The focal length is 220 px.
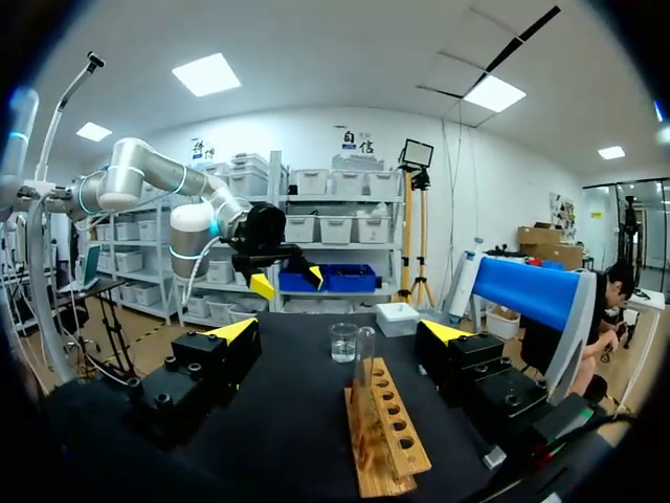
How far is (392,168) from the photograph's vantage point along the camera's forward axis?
2.433m

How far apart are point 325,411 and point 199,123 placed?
136.15 inches

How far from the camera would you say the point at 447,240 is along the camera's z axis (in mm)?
2497

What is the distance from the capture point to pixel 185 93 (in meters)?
1.619

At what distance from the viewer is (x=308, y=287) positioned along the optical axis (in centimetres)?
186.7

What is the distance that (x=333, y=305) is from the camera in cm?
217.7

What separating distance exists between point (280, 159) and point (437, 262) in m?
2.090

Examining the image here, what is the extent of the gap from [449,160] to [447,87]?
3.261 ft

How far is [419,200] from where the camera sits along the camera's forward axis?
7.884 feet

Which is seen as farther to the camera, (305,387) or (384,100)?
(384,100)

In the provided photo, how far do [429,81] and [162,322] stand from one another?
4.020 m

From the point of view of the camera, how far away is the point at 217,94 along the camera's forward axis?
183.5 cm

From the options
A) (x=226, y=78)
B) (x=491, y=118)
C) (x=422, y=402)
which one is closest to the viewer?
(x=422, y=402)

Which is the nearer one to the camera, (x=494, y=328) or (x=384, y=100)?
(x=494, y=328)

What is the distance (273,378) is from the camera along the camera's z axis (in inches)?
15.61

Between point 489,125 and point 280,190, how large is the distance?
9.782 ft

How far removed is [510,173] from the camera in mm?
2518

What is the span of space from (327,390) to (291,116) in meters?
2.791

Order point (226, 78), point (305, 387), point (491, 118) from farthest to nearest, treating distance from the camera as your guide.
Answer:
1. point (491, 118)
2. point (226, 78)
3. point (305, 387)

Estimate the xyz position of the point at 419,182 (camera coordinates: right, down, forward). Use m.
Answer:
(0.789, -0.613, 2.021)

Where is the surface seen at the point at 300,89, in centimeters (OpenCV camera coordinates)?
(-42.8, -173.6, 199.9)

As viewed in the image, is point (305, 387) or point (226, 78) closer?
point (305, 387)

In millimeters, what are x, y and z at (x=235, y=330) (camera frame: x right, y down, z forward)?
(-43, 36, 80)
